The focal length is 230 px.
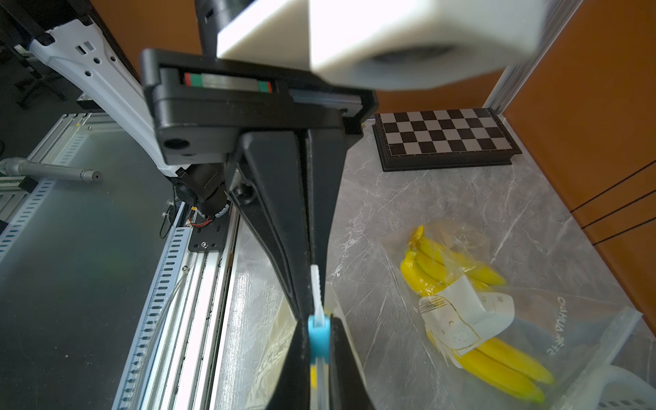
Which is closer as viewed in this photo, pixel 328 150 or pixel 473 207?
pixel 328 150

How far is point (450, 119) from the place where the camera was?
0.594 m

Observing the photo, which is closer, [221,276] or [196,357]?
[196,357]

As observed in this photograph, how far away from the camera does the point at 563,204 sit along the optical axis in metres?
0.503

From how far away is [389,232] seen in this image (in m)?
0.477

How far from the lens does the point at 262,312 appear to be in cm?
40.3

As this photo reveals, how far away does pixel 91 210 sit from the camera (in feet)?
1.709

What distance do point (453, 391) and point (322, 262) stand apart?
1.290 ft

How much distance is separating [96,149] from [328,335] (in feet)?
2.730

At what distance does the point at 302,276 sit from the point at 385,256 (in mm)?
385

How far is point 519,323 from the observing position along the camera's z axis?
273mm

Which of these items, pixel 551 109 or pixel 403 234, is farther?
pixel 551 109

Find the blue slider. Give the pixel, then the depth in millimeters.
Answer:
(317, 340), 83 millimeters

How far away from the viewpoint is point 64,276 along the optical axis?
0.444 meters

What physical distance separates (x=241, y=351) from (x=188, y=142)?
0.392m

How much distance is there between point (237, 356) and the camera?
371 millimetres

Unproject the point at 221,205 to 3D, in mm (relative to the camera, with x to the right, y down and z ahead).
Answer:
(-211, 9, 486)

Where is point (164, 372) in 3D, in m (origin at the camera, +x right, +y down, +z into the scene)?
(-0.248, 0.254, 0.363)

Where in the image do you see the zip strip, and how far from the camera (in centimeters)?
[315,284], 9.4 centimeters
